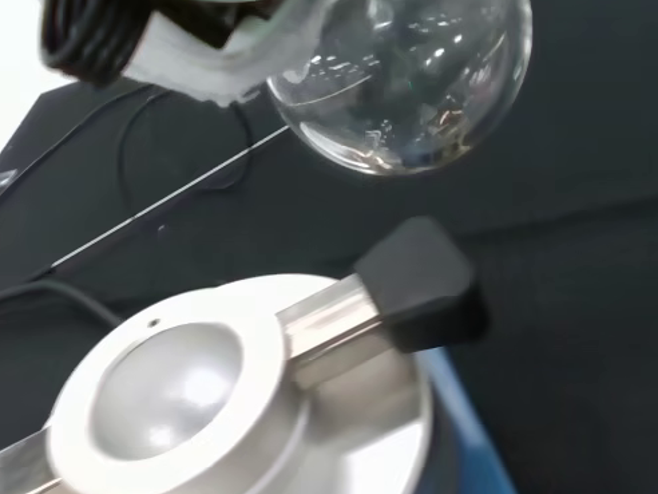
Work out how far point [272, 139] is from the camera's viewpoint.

57.1cm

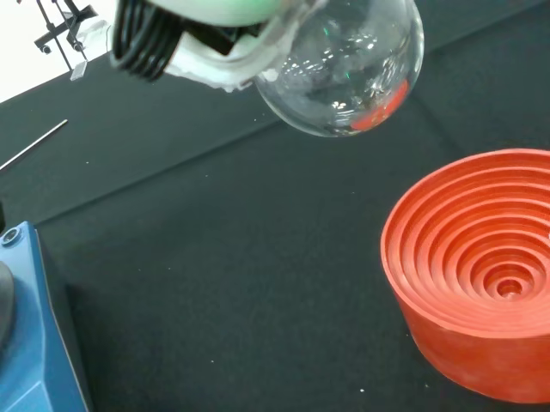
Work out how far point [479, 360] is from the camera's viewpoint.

19.0cm

